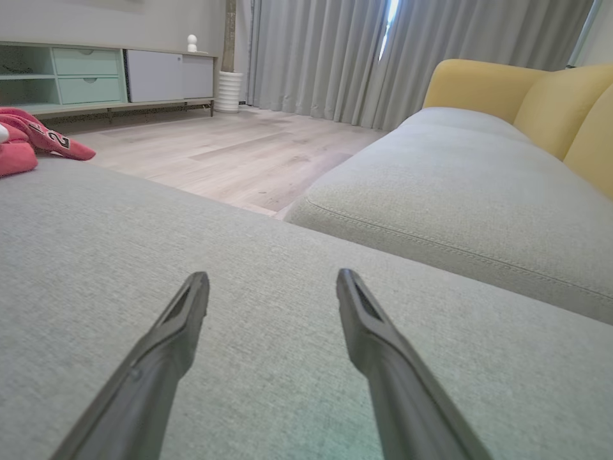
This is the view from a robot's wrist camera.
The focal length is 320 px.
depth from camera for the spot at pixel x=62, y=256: 0.18 meters
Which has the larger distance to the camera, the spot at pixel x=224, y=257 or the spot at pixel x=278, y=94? the spot at pixel x=278, y=94
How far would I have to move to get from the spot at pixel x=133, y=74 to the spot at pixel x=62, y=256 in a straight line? 2.35 meters
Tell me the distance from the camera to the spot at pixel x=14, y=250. 0.18 meters
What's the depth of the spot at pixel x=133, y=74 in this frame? 2.03 meters
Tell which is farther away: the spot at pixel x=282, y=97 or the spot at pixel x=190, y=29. the spot at pixel x=282, y=97
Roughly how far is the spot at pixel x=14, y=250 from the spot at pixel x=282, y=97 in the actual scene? 3.88 meters
